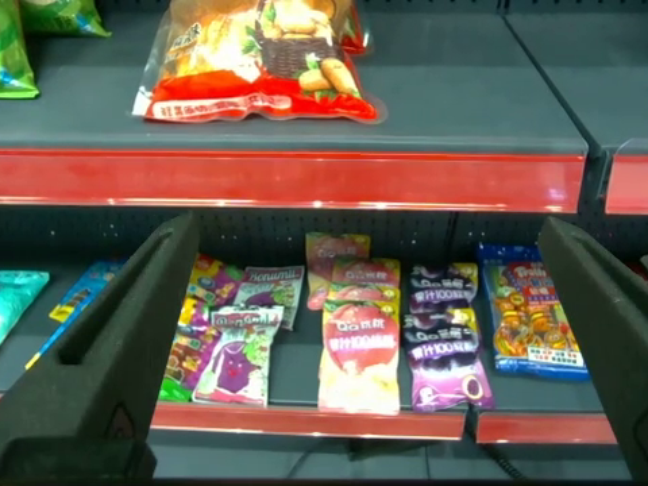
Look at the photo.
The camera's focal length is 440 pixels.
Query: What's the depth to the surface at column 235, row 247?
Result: approx. 79.3 cm
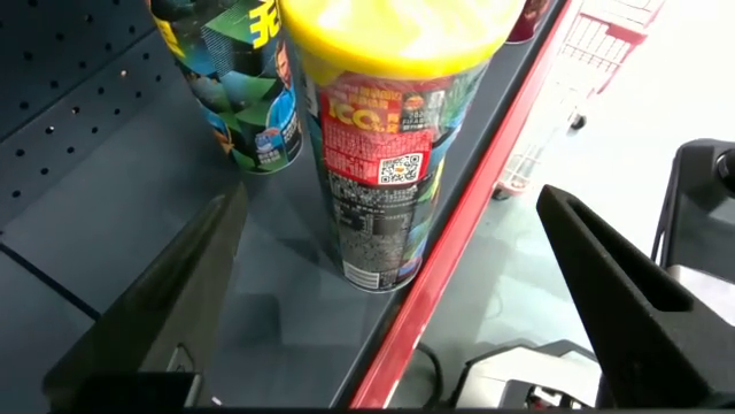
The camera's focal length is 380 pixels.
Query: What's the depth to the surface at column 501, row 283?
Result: approx. 128.8 cm
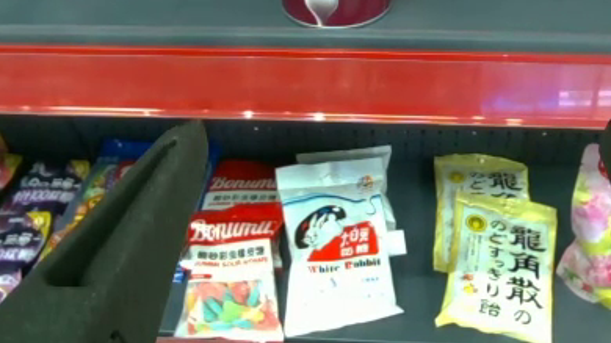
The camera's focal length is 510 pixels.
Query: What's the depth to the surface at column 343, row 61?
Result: approx. 26.7 cm
